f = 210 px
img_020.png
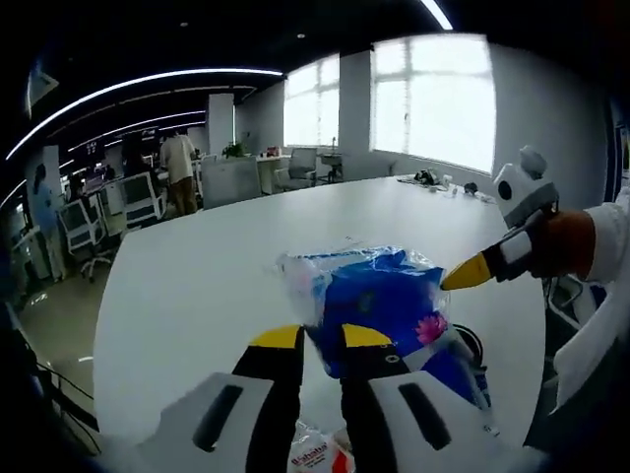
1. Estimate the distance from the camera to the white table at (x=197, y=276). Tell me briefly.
Estimated at 0.41 m.
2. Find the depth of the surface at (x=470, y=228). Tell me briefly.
0.70 m.
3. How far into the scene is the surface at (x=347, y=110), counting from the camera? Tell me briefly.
2.81 m from the camera.
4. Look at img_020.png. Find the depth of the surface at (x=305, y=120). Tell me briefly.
Somewhere near 3.64 m.
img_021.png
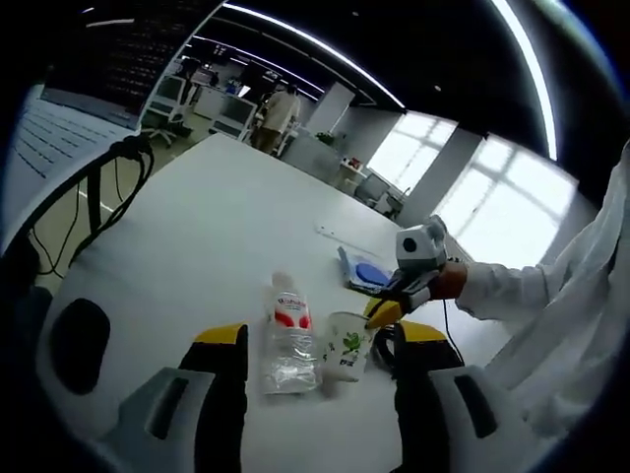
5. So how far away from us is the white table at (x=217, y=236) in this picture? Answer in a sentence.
It's 0.33 m away.
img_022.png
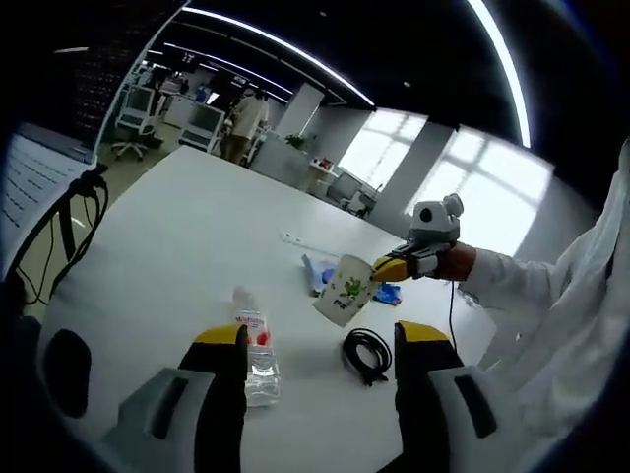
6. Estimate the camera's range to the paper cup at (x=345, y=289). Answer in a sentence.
The camera is 0.25 m from the paper cup at (x=345, y=289).
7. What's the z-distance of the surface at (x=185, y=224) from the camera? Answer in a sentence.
The surface at (x=185, y=224) sits about 0.38 m away.
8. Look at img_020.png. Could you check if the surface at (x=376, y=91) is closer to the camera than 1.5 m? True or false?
False
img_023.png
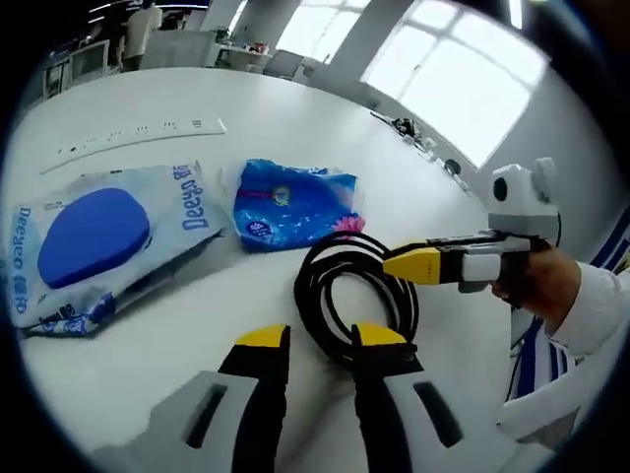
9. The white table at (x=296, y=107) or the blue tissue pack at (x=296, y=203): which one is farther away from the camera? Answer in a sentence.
I think the white table.
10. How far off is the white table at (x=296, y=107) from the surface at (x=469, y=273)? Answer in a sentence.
My estimate is 0.51 m.
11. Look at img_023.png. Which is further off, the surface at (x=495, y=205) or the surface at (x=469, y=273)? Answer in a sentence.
I think the surface at (x=495, y=205).
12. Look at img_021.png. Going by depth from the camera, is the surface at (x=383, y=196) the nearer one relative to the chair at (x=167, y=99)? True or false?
False
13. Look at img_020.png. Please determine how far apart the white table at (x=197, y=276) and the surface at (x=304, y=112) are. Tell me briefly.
About 4.05 m.
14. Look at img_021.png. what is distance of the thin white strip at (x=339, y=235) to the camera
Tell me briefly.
Close to 0.66 m.
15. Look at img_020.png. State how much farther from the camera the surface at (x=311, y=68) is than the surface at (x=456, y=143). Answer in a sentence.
The gap is 1.25 m.
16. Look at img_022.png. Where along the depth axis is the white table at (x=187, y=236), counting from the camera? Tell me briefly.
Depth: 0.36 m.
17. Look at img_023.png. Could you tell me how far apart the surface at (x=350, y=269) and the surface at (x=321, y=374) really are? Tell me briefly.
~0.09 m
